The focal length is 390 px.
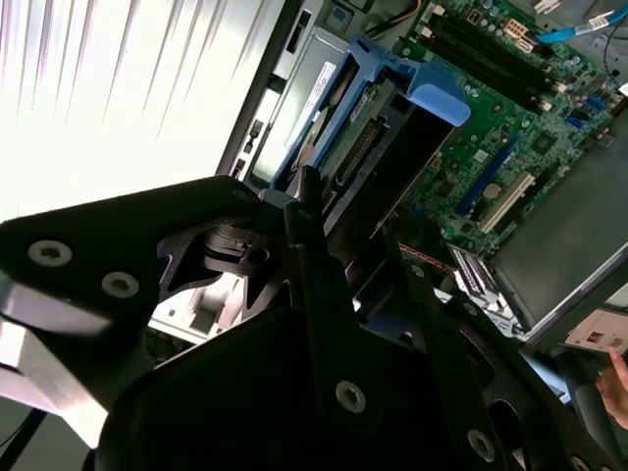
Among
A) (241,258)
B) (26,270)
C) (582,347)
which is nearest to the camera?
(26,270)

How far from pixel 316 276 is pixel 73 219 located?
5.2cm

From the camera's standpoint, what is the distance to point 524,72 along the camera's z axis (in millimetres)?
391

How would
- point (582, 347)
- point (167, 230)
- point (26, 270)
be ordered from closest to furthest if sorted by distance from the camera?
point (26, 270) → point (167, 230) → point (582, 347)

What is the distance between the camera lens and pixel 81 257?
0.069 m

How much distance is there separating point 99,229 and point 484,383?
10.2cm

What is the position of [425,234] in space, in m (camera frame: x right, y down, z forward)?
(0.115, 0.000, 0.395)

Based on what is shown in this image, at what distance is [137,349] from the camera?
0.231 ft

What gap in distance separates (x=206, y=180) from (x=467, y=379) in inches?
3.21

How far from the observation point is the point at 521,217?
0.473 meters

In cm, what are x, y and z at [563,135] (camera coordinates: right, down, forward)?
(27.9, -10.9, 42.7)

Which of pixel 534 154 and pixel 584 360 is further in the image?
pixel 584 360

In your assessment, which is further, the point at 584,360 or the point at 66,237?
the point at 584,360

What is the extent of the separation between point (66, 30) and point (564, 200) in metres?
0.578

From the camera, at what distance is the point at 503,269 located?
19.07 inches

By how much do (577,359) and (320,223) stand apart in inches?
26.18

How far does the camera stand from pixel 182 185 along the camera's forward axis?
3.94 inches

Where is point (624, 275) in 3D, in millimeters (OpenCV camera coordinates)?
(288, 38, 354)

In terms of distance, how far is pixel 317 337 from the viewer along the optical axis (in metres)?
0.075

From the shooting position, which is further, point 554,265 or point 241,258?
point 554,265

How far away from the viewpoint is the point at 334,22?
1.266 feet

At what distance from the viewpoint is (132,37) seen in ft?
1.339

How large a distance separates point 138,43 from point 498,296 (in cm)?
47.1
